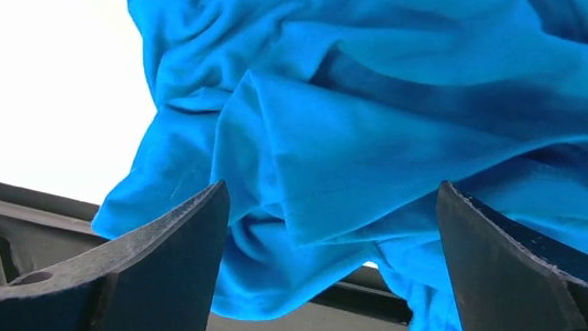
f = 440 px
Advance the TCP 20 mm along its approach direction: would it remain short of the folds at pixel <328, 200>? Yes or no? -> No.
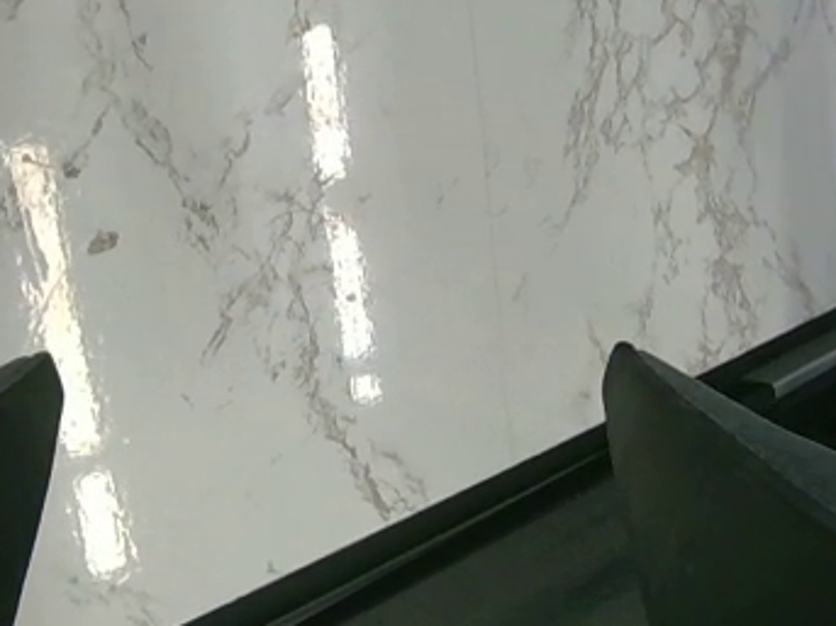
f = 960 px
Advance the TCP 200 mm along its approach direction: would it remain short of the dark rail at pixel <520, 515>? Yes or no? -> No.
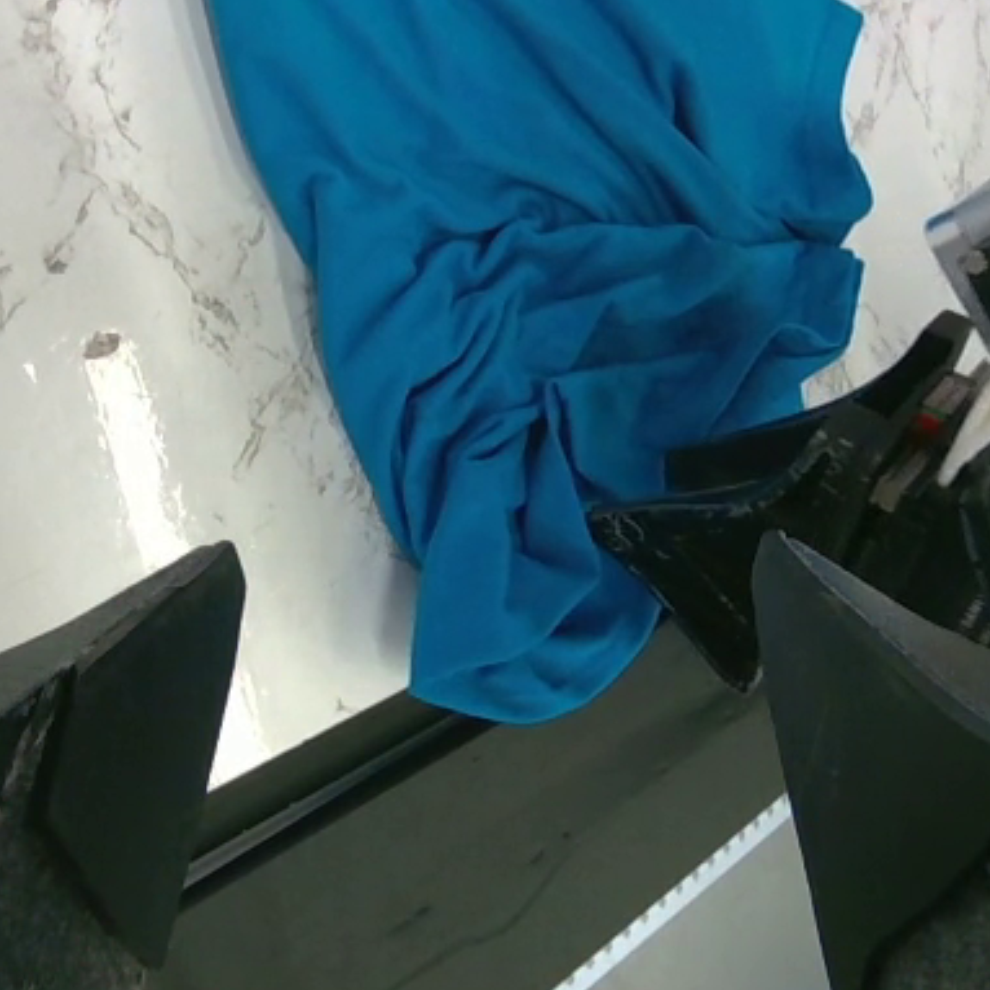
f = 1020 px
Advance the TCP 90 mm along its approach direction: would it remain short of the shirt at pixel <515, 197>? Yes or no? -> Yes.
